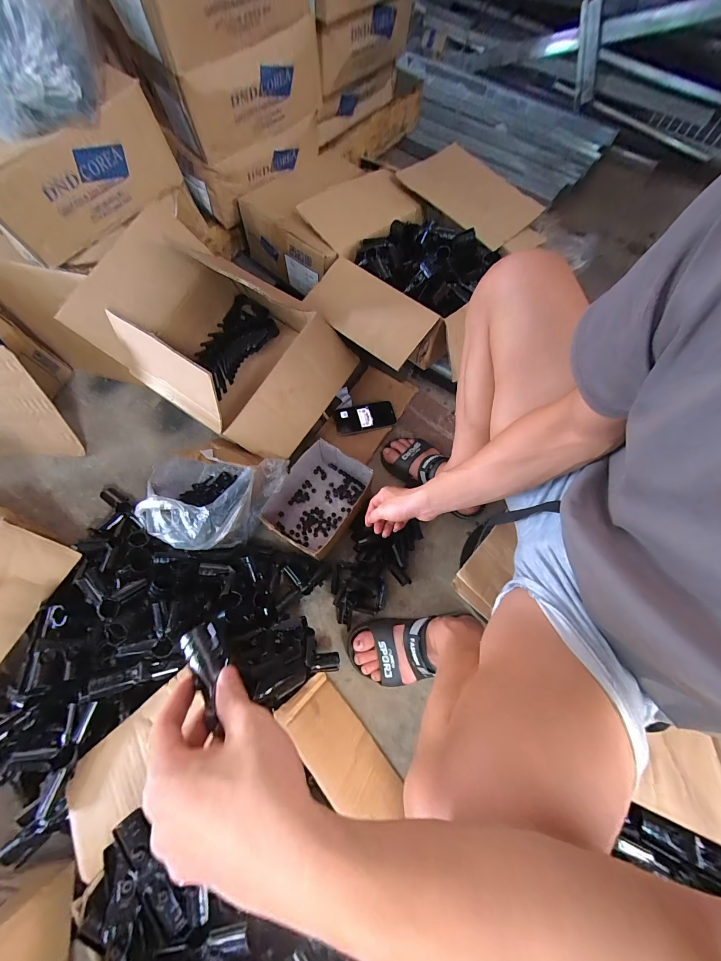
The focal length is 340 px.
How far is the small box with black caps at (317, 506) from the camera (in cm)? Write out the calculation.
Endpoints: (347, 455), (287, 543)
Real size ≈ 22.3 cm
Size in the image = sqrt((347 - 287)^2 + (543 - 455)^2) = 107 px
Distance = focal length * real size / size in the image = 340 * 22.3 / 107 = 70.9 cm
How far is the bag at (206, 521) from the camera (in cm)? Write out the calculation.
Endpoints: (135, 515), (287, 464)
Real size ≈ 31.7 cm
Size in the image = sqrt((287 - 135)^2 + (515 - 464)^2) = 160 px
Distance = focal length * real size / size in the image = 340 * 31.7 / 160 = 67.4 cm
